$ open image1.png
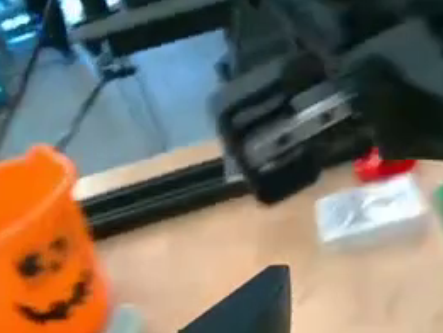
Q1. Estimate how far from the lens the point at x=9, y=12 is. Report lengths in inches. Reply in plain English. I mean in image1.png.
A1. Its depth is about 191.3 in.

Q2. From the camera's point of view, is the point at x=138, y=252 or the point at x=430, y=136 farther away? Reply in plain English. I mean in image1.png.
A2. It's the point at x=138, y=252.

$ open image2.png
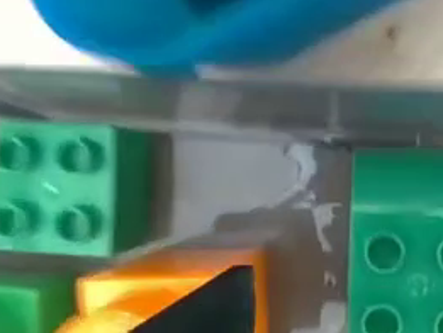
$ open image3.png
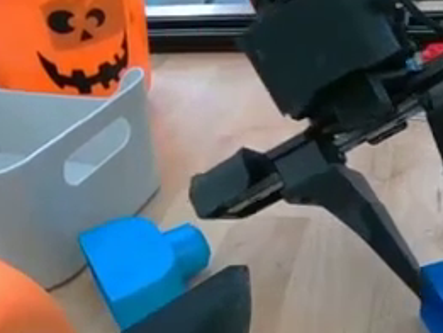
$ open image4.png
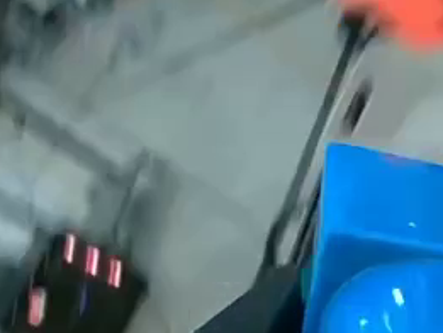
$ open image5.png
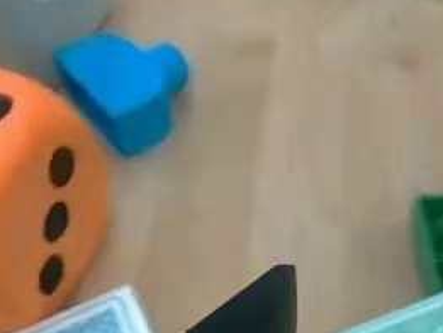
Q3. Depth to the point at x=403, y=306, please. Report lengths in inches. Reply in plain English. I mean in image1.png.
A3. Maybe 14.8 in.

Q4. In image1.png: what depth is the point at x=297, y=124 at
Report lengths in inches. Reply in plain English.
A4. 8.6 in.

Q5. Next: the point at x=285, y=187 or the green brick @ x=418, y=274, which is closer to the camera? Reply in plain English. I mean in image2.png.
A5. The green brick @ x=418, y=274, I think.

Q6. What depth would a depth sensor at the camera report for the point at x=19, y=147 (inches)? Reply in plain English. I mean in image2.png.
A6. Roughly 5.9 in from the viewpoint.

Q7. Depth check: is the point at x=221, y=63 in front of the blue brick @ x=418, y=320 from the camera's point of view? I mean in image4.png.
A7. No.

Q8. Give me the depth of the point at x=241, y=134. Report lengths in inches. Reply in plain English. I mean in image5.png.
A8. About 12.0 in.

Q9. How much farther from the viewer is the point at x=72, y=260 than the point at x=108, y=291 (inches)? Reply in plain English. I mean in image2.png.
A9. Something like 1.5 in.

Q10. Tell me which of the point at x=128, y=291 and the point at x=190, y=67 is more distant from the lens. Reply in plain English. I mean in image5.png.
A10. The point at x=190, y=67, it's more distant.

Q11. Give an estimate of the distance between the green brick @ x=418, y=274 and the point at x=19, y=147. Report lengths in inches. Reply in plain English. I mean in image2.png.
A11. Close to 4.1 in.

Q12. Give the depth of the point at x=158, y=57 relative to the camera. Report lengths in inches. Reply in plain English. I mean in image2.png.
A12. I'd estimate 3.7 in.

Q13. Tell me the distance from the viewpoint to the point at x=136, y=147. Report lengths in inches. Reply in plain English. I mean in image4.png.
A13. 145.1 in or so.

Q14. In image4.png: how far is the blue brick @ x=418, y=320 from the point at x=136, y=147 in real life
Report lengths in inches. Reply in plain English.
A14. It's about 144.5 in.

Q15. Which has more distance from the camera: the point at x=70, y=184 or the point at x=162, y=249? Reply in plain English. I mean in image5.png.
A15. The point at x=162, y=249, I'd say.

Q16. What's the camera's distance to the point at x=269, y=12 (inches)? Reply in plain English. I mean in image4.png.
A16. It's roughly 134.3 in from the lens.

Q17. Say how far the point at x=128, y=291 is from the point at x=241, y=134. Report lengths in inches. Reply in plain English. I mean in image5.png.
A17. About 4.4 in.

